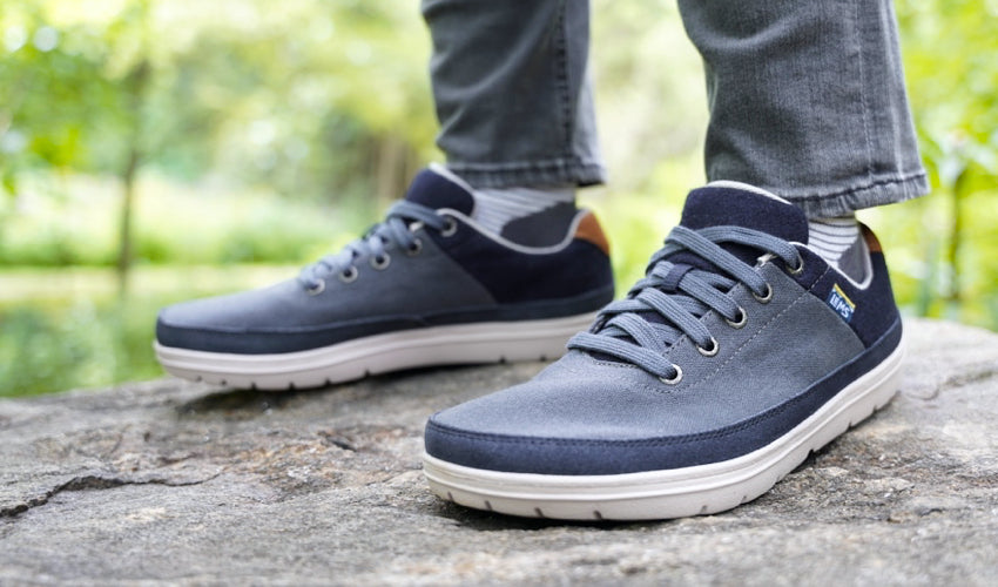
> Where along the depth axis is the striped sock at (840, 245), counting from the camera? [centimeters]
The striped sock at (840, 245) has a depth from the camera of 69.2 centimeters.
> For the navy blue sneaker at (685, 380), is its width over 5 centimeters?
Yep
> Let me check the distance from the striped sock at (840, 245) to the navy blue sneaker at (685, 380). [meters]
The vector from the striped sock at (840, 245) to the navy blue sneaker at (685, 380) has a length of 0.136 meters.
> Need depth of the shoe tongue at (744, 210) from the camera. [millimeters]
From the viewpoint of this photo, the shoe tongue at (744, 210) is 655 millimeters away.
